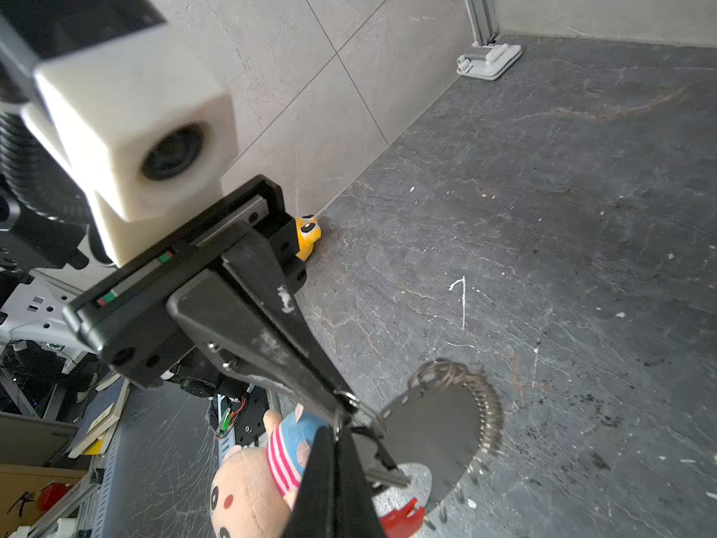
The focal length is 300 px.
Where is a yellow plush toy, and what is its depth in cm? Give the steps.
Position in the image: (308, 223)
Opposite edges: (308, 215), (309, 254)
Span in the image = √((309 - 308)² + (254 - 215)²) = 39 px
Actual span ≈ 7.3 cm
Distance = focal length · actual span / span in the image = 300 · 7.3 / 39 = 56.2 cm
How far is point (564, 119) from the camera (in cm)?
42.1
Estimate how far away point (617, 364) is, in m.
0.27
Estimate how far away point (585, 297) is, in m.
0.31
